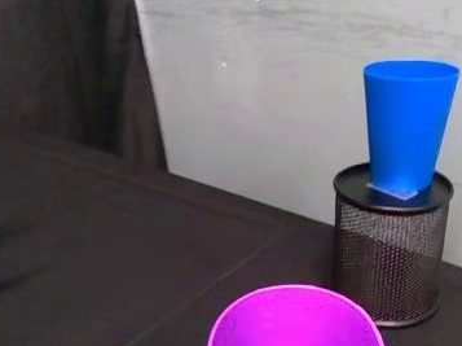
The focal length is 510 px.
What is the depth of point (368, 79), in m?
0.336
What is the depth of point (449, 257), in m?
0.750
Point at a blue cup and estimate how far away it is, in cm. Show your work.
Position in the image: (408, 92)
Opposite edges: (368, 129), (444, 129)
Apparent size = 444 - 368 = 76 px
Actual size ≈ 5.0 cm
Distance = focal length × actual size / apparent size = 510 × 5.0 / 76 = 33.6 cm
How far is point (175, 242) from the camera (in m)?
0.497
